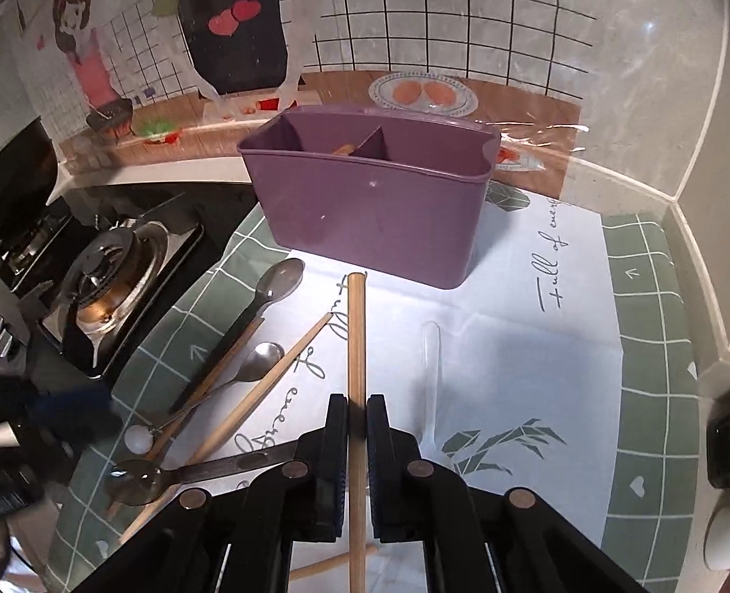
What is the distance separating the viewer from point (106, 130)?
0.485m

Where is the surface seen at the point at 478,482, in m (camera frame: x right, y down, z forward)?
(0.070, 0.111, 0.169)

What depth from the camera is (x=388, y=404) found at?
207mm

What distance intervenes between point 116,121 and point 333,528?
0.753 m

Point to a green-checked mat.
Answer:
(643,254)

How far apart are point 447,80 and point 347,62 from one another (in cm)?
11.0

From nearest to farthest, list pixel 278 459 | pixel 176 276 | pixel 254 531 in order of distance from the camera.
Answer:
1. pixel 254 531
2. pixel 278 459
3. pixel 176 276

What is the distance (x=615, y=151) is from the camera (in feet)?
0.829

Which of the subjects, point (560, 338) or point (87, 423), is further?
point (560, 338)

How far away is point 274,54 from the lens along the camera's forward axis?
1.014ft

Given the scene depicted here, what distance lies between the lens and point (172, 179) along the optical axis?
1.455 feet

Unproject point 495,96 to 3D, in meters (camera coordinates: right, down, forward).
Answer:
(0.133, -0.205, 0.275)

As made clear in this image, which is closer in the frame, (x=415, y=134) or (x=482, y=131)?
(x=482, y=131)

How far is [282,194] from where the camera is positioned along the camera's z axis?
0.248 m

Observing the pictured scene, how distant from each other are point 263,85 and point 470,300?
0.359m

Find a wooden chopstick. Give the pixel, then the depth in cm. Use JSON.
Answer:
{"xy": [356, 340], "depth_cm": 12.2}

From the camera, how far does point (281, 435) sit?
199 millimetres

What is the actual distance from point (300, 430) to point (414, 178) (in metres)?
0.174

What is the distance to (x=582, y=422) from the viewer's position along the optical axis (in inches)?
7.10
